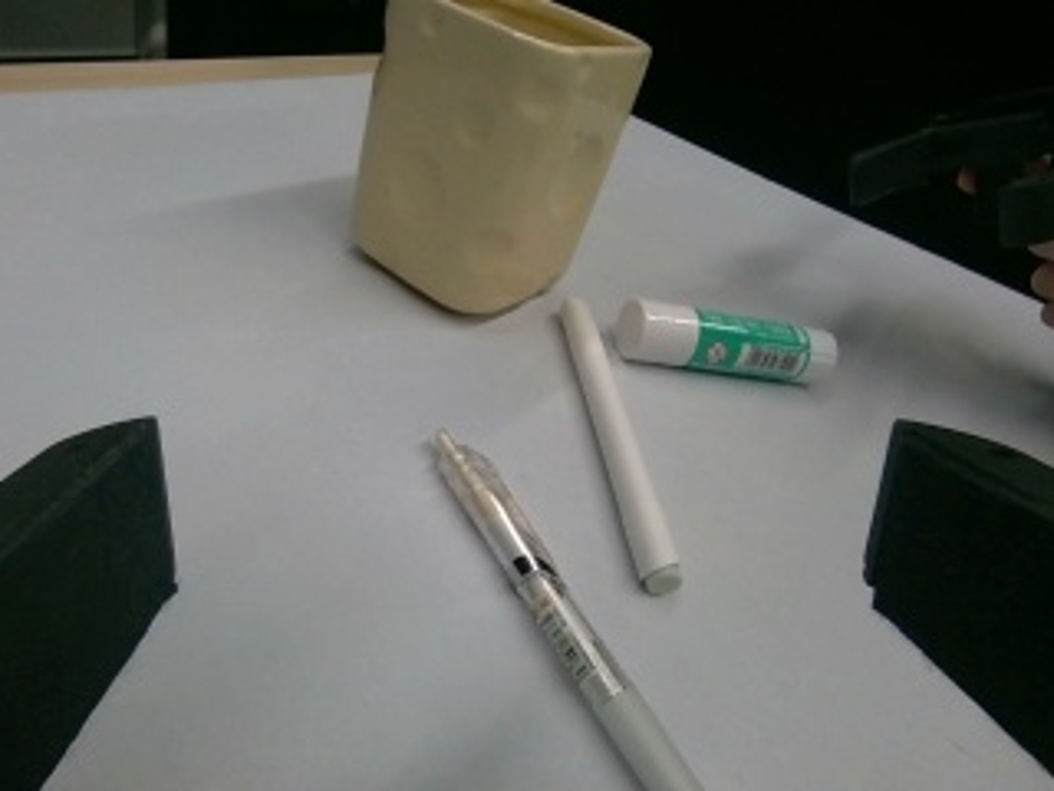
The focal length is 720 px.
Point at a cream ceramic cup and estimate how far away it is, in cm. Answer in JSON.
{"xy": [505, 84], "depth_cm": 23.5}
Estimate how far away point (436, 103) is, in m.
0.25
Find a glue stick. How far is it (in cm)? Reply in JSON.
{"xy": [680, 337], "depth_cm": 29.5}
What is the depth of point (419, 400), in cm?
25.2
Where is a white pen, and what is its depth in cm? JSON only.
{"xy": [637, 733], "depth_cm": 16.4}
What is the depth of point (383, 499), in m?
0.21
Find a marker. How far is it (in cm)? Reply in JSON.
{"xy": [640, 512], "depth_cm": 21.8}
